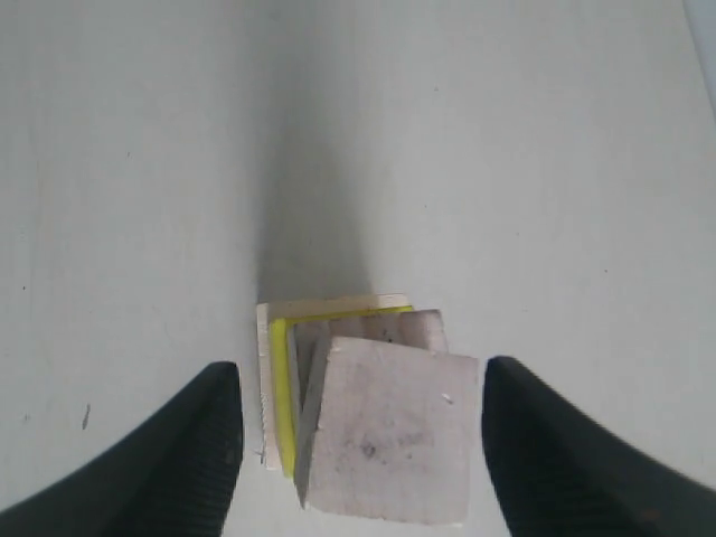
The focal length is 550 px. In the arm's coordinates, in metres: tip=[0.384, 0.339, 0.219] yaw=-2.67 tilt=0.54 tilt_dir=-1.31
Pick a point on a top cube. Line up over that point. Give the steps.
Top cube: at (386, 431)
Spot straight below the gripper: (353, 396)
Error right in the picture ≈ 0.009 m
Error up in the picture ≈ -0.009 m
Picture right, in the arm's axes = (cos(yaw), sin(yaw)) = (cos(-2.67), sin(-2.67)) = (-0.891, -0.454)
Picture up, in the arm's axes = (-sin(yaw), cos(yaw)) = (0.454, -0.891)
Move = error right × picture right + error up × picture up = 0.009 × (-0.891, -0.454) + (-0.009) × (0.454, -0.891) = (-0.012, 0.004) m
New position = tip + move = (0.384, 0.339) + (-0.012, 0.004) = (0.372, 0.343) m
Length of the move = √((-0.012)² + 0.004²) = 0.013 m
Lined up already (within 0.02 m)? 0.013 < 0.02, so yes
